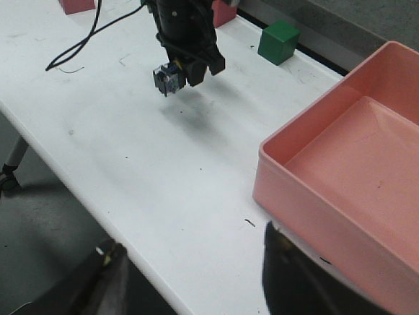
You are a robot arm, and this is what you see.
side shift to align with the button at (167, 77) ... Left: 3.2 centimetres
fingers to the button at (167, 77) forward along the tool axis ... 40.5 centimetres
